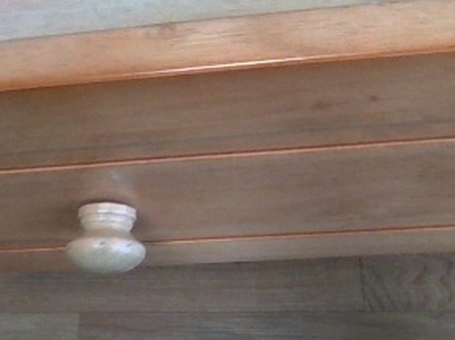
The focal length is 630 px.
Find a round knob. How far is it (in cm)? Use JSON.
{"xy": [106, 238], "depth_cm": 19.1}
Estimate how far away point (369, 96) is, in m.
0.141
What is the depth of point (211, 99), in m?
0.142
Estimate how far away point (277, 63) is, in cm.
13.0
